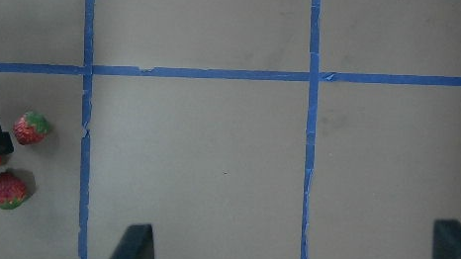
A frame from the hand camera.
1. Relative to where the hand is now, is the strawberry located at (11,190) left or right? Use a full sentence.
For alignment with the strawberry located at (11,190), the direction of travel is left.
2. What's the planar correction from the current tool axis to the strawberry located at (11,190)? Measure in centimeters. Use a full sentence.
Aligning the claw with the strawberry located at (11,190) in gripper coordinates takes 26.8 centimeters to the left and 10.1 centimeters down.
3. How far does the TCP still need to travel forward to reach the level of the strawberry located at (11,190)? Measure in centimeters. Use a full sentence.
The forward offset of the strawberry located at (11,190) from the gripper's fingertips along the gripper's pointing direction is 30.2 centimeters.
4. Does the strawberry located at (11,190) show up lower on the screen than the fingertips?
No.
